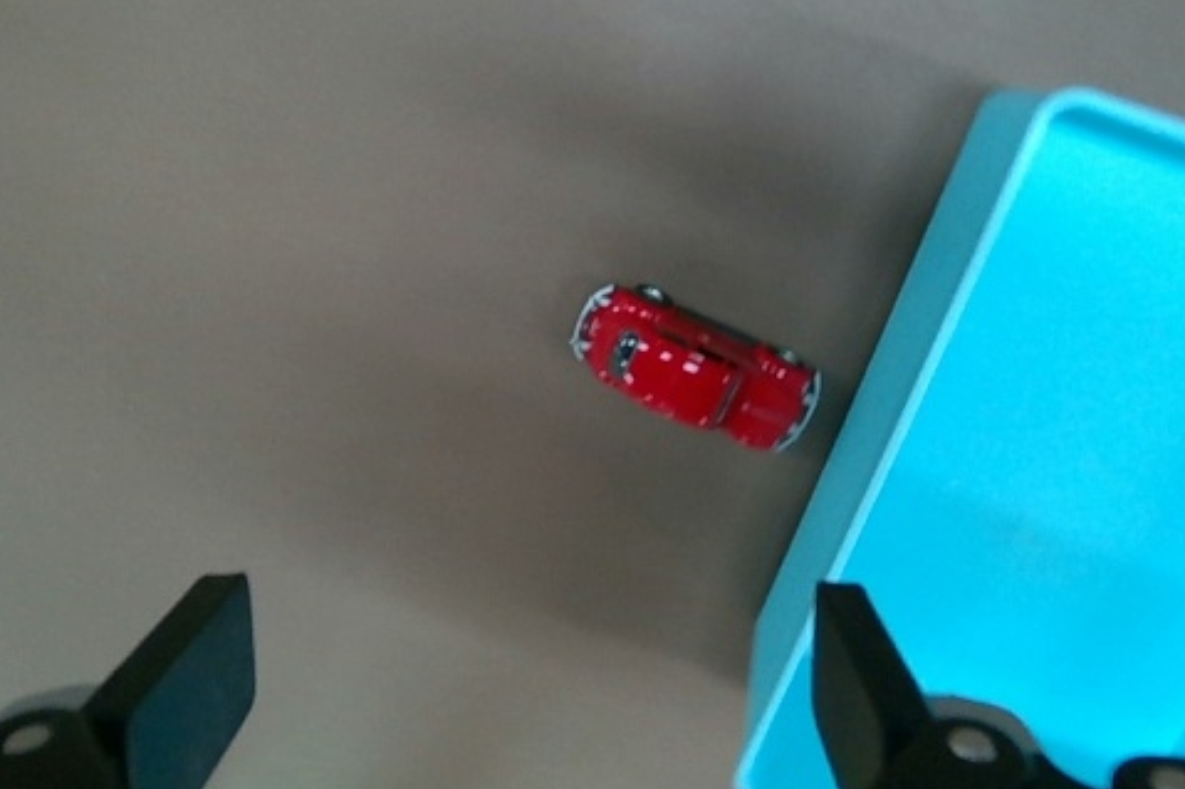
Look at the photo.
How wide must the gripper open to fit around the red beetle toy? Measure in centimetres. It measures about 4.8 cm.
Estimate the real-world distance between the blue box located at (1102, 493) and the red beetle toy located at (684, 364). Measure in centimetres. Looks like 21.3 cm.
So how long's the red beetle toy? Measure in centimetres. Approximately 11.4 cm.
